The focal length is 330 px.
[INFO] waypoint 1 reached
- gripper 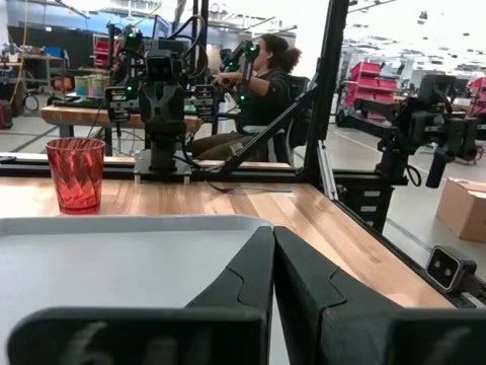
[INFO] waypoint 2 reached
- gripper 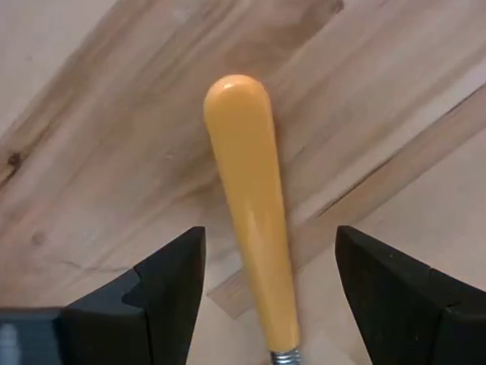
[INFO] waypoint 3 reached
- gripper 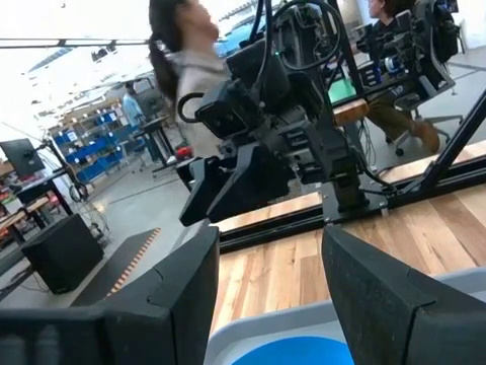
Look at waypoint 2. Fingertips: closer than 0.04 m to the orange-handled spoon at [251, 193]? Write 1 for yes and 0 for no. 1
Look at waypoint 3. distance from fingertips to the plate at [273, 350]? 0.387 m.
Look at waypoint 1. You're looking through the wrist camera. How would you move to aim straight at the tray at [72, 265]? Left by 0.230 m; down by 0.180 m.
